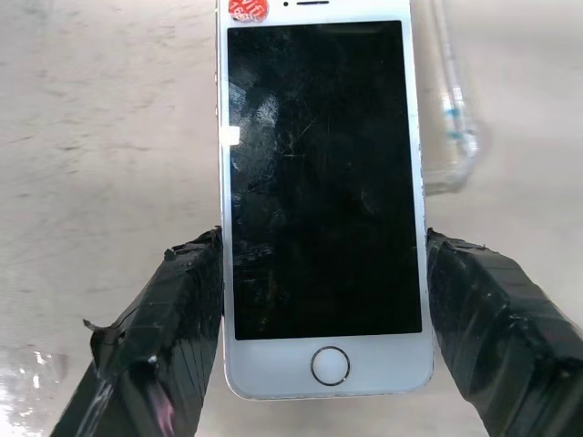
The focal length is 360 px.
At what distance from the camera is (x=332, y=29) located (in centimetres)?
9.6

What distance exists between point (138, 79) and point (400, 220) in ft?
0.31

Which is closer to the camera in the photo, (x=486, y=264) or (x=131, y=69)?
(x=486, y=264)

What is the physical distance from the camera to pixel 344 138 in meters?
0.09

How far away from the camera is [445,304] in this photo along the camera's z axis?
0.08 meters

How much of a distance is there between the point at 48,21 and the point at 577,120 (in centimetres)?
17.6

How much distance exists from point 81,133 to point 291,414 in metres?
0.11

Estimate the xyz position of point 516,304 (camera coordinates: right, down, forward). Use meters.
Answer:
(0.040, 0.015, 0.062)

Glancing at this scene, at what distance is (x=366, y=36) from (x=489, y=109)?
49 millimetres

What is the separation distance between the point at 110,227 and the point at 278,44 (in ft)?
0.25

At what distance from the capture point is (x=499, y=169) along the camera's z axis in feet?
0.37

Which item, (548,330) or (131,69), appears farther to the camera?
(131,69)

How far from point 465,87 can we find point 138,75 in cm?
10.6

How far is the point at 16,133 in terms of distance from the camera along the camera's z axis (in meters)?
0.12

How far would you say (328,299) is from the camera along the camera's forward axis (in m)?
0.09

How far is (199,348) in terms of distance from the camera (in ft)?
0.24

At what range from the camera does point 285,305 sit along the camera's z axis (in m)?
0.09

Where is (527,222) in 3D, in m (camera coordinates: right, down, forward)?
(0.075, 0.001, 0.111)

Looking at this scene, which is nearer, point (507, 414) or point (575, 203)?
point (507, 414)

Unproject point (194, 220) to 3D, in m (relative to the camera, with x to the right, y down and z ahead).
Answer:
(-0.029, 0.001, 0.113)

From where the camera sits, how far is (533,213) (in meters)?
0.11
